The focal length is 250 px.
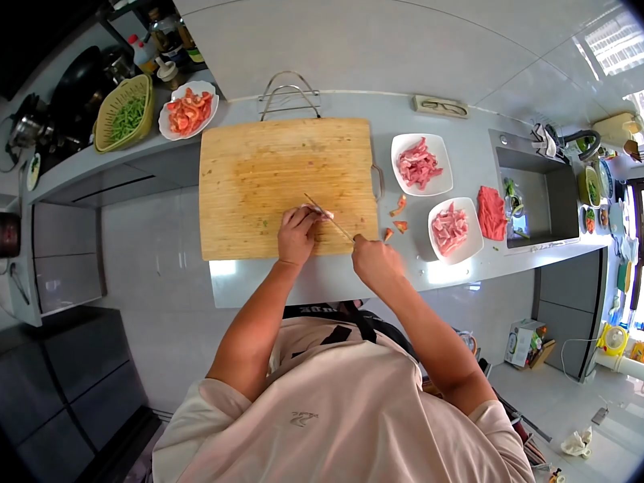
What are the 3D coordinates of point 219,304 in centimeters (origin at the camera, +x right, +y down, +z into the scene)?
(-27.8, 16.8, 61.3)

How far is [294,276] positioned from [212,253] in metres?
0.24

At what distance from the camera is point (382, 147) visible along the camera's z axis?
24.96 inches

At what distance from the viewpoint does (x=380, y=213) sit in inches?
24.77

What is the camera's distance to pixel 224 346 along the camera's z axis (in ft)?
1.09

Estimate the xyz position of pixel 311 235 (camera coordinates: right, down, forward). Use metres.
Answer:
(-0.023, -0.013, 0.569)

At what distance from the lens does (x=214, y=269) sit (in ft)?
6.63

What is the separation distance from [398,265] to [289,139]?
410 millimetres

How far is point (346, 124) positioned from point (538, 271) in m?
1.96

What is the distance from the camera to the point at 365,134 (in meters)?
0.60

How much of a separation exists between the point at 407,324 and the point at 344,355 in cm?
12.3

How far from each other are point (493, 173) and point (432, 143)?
10.84 inches

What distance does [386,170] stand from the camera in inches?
24.31

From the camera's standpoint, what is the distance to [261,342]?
1.193 feet

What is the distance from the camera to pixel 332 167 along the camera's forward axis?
602mm

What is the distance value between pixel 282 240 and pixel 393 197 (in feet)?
1.01

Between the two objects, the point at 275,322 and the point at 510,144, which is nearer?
the point at 275,322

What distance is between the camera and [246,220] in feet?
1.95

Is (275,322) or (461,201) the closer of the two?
(275,322)

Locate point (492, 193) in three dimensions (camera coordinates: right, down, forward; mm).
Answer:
(542, -156, 642)
